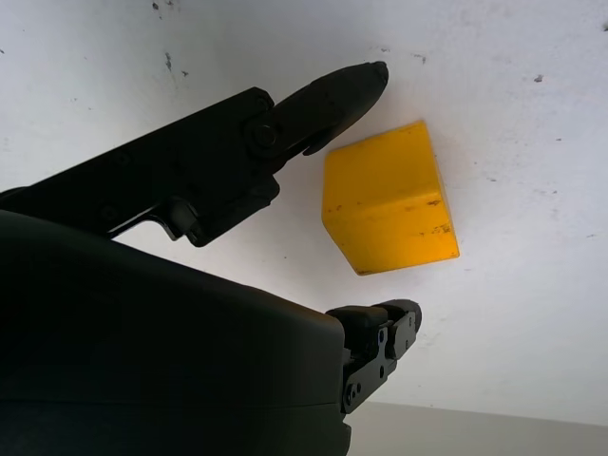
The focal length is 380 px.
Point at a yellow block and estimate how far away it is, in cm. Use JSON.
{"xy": [387, 220], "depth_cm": 15.0}
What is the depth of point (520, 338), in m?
0.343
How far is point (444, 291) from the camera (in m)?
0.290
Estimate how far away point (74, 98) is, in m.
0.178
